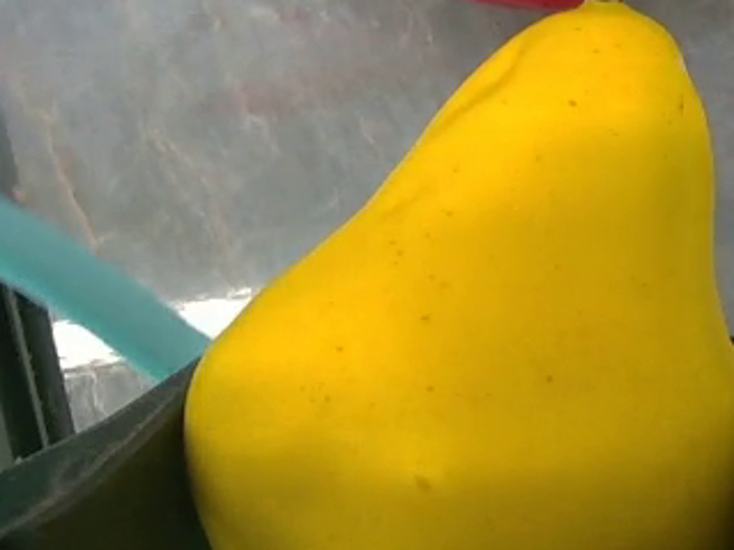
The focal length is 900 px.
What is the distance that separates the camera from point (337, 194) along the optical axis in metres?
0.287

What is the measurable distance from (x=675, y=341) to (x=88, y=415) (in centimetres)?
24.5

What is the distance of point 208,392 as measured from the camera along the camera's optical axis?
0.114 m

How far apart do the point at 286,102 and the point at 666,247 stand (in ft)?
0.619

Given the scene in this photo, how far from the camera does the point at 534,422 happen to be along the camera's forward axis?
101 mm

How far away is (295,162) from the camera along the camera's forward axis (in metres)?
0.286

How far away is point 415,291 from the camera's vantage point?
0.106 metres

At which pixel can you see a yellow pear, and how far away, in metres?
[482, 410], 0.101 metres

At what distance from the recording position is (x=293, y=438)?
0.104m

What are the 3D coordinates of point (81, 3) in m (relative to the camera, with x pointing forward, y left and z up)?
(0.283, 0.085, 0.082)

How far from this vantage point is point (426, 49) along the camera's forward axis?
273 mm

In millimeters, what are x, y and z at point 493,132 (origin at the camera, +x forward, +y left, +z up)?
(112, -16, 18)

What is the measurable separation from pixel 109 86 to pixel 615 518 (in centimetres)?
23.2

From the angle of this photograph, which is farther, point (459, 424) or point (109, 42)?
point (109, 42)

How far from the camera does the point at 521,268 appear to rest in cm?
10.5

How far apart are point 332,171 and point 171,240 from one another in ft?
0.184

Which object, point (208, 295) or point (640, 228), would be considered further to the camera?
point (208, 295)

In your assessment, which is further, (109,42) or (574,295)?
(109,42)
